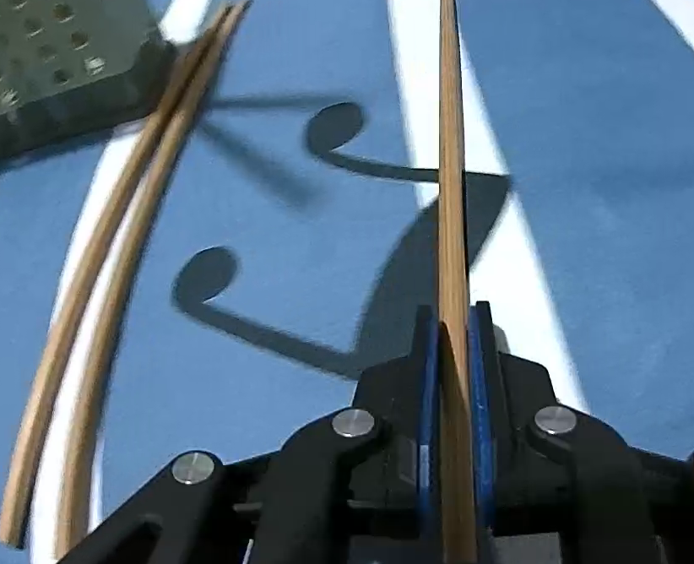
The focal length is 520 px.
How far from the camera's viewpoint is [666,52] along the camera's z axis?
0.565 feet

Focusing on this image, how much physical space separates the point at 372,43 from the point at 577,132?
10.0cm

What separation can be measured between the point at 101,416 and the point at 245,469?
8.7 centimetres

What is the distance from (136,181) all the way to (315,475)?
0.511 ft

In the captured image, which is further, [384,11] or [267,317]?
[384,11]

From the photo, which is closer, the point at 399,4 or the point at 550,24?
the point at 550,24

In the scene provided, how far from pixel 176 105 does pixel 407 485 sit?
19.3cm

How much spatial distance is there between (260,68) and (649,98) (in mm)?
163

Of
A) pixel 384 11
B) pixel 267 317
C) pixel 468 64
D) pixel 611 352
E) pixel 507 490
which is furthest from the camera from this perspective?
pixel 384 11

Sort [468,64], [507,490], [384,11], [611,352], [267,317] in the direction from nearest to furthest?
[507,490] → [611,352] → [267,317] → [468,64] → [384,11]

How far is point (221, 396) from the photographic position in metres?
0.138

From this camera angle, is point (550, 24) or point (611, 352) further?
point (550, 24)

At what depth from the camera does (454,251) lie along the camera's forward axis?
0.440ft

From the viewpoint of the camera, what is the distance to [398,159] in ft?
0.553

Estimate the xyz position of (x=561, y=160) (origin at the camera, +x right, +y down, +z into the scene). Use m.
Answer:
(0.069, -0.038, 0.154)

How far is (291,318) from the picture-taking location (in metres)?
0.146

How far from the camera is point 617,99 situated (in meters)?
0.163

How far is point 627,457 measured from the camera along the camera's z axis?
0.064 meters

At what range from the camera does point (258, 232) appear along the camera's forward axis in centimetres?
16.4

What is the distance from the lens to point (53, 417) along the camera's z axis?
144mm

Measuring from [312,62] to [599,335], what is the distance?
159 millimetres

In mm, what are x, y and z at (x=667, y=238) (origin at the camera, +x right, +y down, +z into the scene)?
(92, -10, 131)

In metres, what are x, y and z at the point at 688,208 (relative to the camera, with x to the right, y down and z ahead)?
(0.104, -0.019, 0.134)
